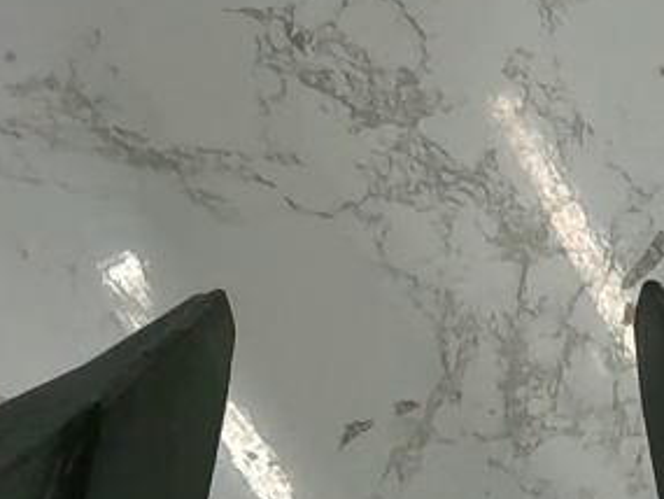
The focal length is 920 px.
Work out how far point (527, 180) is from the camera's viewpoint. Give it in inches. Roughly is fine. 13 in
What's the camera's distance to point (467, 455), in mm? 340 mm
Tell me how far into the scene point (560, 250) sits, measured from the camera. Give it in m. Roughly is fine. 0.33 m
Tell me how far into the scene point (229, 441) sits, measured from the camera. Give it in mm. 327 mm
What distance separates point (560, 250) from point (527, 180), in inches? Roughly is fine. 1 in
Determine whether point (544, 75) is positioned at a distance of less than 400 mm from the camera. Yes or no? Yes
